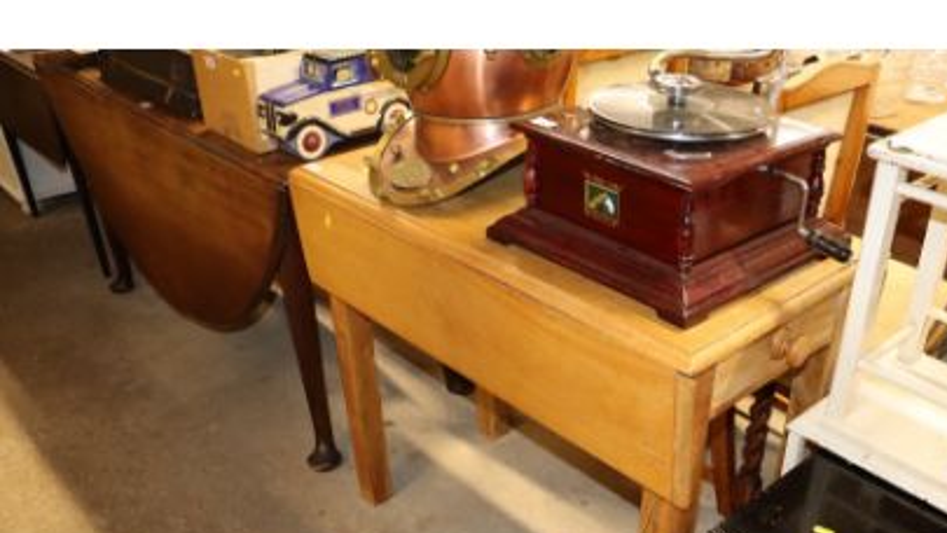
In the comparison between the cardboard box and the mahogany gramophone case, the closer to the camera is the mahogany gramophone case.
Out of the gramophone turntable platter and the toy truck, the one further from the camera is the toy truck.
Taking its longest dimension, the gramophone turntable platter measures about 0.27 m.
